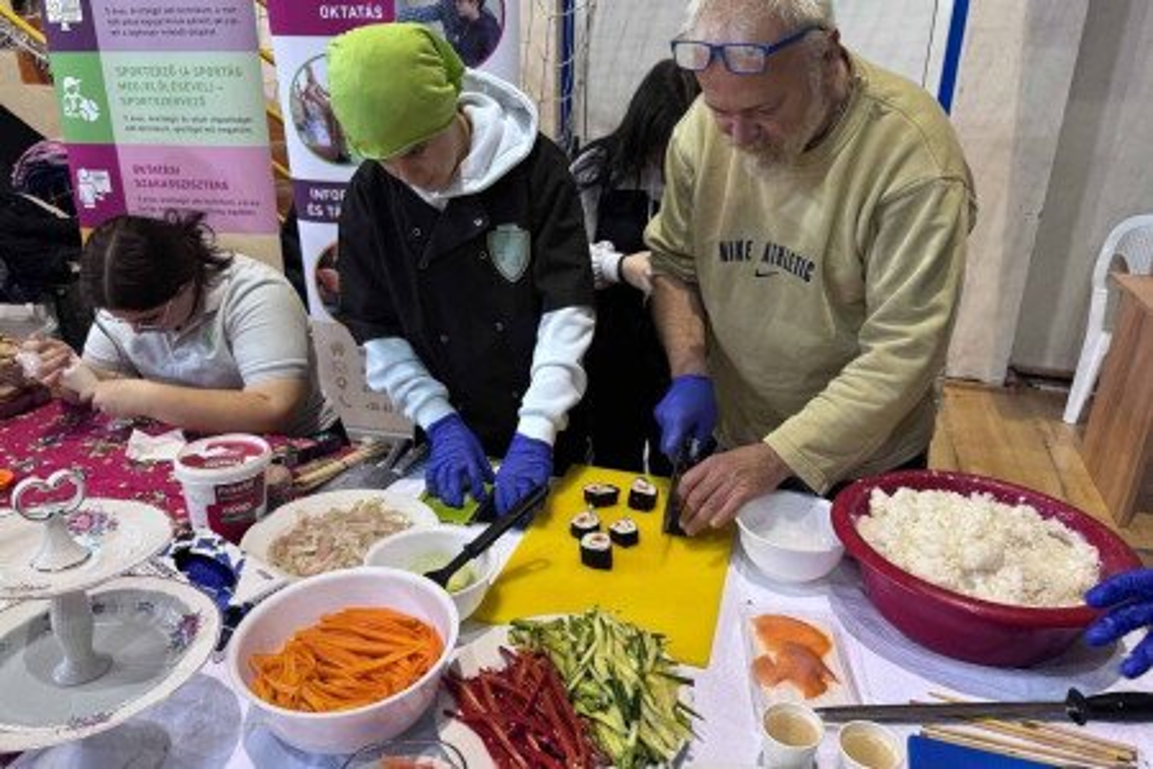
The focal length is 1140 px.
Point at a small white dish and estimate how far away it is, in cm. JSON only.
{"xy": [321, 506], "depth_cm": 151.9}
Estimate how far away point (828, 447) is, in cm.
150.1
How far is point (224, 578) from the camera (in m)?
1.346
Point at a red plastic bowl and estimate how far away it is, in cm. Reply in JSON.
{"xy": [964, 611], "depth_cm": 122.8}
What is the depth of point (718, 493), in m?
1.464
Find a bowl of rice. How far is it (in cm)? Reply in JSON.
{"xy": [977, 562], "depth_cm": 128.7}
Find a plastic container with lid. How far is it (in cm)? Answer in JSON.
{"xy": [224, 483], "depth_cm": 144.2}
